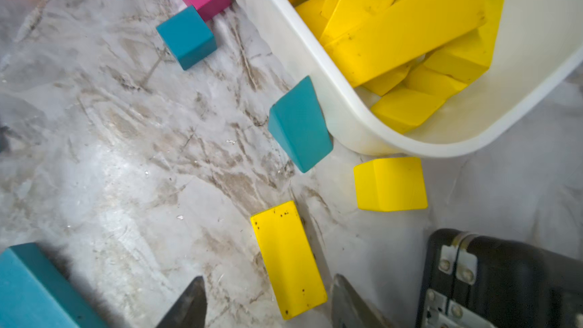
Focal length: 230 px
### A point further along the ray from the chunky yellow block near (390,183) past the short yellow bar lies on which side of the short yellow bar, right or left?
Left

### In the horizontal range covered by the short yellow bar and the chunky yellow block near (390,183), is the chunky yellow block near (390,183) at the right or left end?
Right

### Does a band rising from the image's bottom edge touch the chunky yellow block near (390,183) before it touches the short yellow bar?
No

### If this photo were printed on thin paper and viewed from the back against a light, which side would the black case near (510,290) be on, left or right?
Left

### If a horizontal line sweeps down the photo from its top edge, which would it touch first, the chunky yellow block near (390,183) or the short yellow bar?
The chunky yellow block

